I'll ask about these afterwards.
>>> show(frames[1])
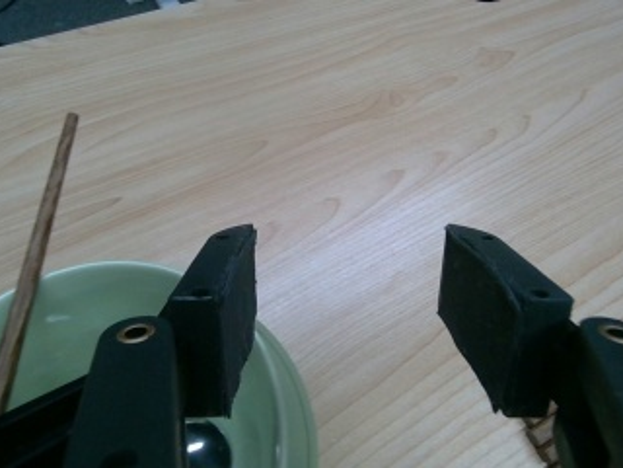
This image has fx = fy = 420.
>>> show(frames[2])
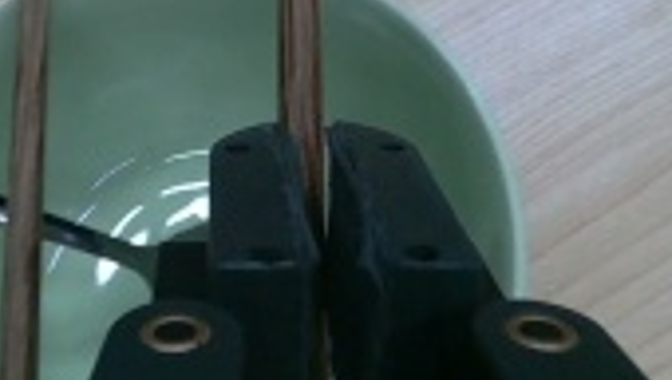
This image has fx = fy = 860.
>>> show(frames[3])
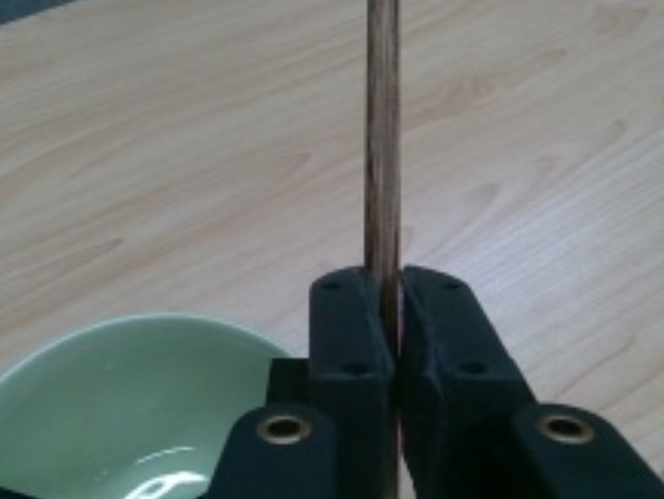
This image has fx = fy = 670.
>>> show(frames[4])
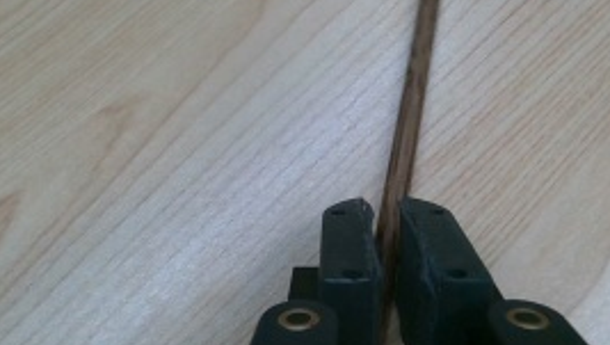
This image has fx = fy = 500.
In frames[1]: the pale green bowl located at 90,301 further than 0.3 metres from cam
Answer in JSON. {"value": false}
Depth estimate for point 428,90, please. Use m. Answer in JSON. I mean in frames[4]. {"value_m": 0.126}
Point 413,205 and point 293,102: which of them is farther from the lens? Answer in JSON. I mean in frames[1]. {"value": "point 293,102"}
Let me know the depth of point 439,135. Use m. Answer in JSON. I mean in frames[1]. {"value_m": 0.296}
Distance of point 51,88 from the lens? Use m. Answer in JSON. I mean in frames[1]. {"value_m": 0.294}
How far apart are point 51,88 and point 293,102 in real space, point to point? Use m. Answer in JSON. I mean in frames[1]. {"value_m": 0.170}
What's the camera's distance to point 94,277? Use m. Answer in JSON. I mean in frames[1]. {"value_m": 0.152}
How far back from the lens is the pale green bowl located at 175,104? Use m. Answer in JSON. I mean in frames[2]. {"value_m": 0.196}
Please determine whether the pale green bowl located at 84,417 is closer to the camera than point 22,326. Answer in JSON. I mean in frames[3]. {"value": true}
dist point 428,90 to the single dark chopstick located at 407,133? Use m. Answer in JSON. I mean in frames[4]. {"value_m": 0.013}
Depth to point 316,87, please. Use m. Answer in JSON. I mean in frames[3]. {"value_m": 0.358}
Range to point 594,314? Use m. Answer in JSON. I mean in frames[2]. {"value_m": 0.215}
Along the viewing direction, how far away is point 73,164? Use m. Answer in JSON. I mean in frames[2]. {"value_m": 0.192}
